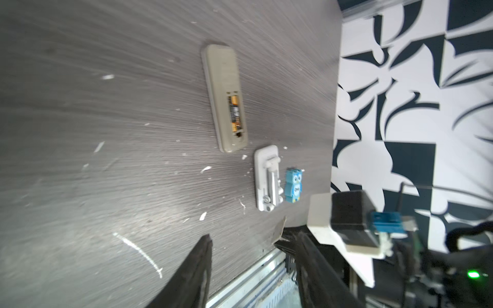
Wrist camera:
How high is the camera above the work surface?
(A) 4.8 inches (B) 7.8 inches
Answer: B
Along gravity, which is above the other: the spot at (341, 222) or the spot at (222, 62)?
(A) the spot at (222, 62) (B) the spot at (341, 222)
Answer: B
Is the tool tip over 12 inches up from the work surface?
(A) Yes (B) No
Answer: B
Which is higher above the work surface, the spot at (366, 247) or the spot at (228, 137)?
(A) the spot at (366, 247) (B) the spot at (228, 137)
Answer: A
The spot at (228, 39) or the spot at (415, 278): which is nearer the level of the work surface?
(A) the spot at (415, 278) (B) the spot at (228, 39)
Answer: B
